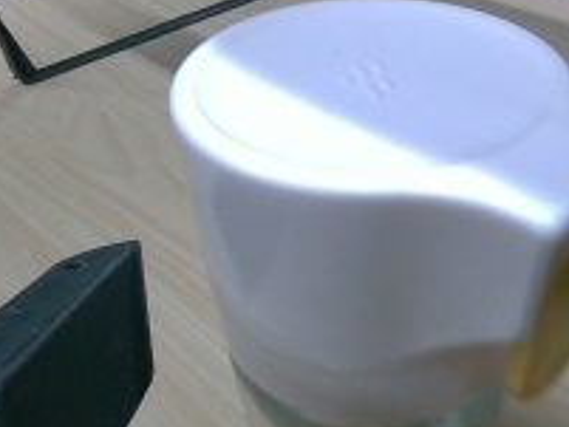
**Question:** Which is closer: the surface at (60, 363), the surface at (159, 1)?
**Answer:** surface at (60, 363)

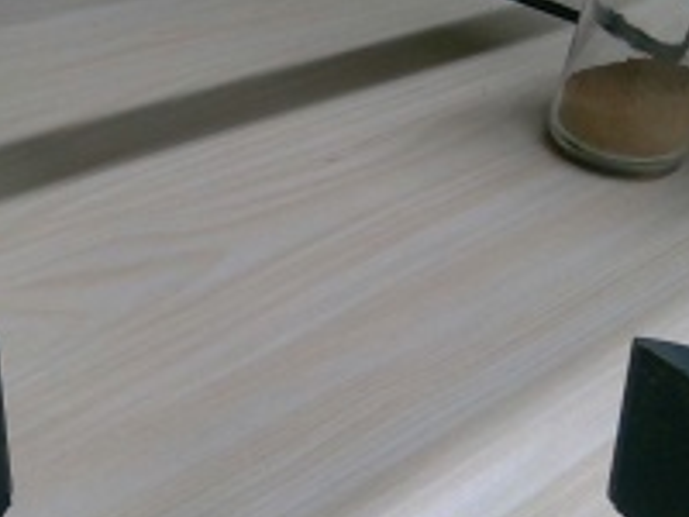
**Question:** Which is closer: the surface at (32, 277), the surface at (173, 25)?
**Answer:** surface at (32, 277)

